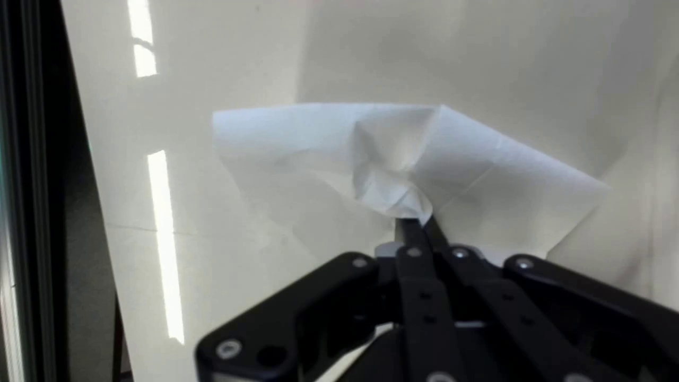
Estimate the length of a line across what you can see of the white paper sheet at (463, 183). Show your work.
Actual span ≈ 16.5 cm
Opposite edges: (235, 180), (605, 185)
Span in the image = sqrt((605 - 235)^2 + (185 - 180)^2) = 370 px
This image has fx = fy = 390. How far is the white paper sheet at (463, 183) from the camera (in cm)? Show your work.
Distance from the camera = focal length * actual span / span in the image = 390 * 16.5 / 370 = 17.4 cm
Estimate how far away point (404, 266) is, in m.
0.12
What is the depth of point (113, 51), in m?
0.16
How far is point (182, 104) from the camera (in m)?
0.17
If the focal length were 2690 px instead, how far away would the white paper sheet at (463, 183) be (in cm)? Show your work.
Distance from the camera = focal length * actual span / span in the image = 2690 * 16.5 / 370 = 120.0 cm
